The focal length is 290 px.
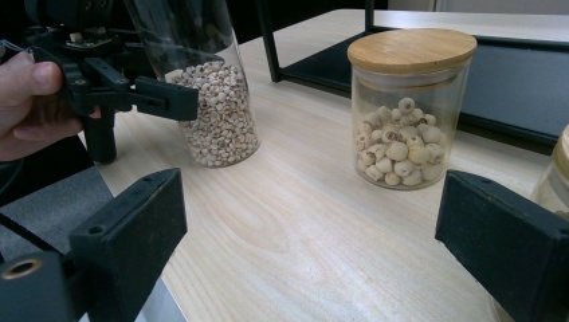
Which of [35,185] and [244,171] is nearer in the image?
[244,171]

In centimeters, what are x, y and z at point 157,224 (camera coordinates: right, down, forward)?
(-3.3, 1.6, 7.6)

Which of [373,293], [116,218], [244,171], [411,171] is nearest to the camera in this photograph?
[116,218]

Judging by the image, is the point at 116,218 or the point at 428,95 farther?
the point at 428,95

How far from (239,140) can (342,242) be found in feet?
0.368

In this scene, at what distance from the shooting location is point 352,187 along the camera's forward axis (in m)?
0.185

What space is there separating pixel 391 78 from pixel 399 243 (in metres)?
0.085

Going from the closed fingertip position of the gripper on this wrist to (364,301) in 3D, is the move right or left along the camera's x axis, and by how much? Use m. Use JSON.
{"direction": "right", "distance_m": 0.027}

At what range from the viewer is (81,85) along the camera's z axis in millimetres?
189

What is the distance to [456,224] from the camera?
0.084 m

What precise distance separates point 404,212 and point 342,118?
111 mm

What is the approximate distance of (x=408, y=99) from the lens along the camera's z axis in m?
0.151

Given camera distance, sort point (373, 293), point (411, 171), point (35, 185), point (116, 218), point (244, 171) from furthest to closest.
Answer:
point (35, 185)
point (244, 171)
point (411, 171)
point (373, 293)
point (116, 218)

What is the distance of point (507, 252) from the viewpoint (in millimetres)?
68

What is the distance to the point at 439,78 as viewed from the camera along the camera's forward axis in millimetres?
144

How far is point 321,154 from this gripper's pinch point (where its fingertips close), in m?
0.106

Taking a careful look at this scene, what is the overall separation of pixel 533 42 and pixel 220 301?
0.389 meters

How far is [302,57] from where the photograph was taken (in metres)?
0.394

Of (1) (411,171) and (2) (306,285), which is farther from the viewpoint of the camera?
(1) (411,171)

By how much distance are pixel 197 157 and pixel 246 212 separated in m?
0.072

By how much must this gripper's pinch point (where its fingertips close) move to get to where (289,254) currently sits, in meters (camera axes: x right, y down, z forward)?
(-0.006, 0.040, 0.042)

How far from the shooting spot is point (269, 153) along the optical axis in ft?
0.746

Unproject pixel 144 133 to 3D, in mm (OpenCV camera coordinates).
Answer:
(-137, -28, 286)

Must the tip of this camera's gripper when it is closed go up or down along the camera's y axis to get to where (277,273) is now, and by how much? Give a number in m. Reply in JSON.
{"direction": "down", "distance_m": 0.048}

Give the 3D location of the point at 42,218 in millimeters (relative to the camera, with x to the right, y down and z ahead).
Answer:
(-1073, 249, 1286)

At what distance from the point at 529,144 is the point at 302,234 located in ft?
0.537

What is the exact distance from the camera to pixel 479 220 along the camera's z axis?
2.98 inches
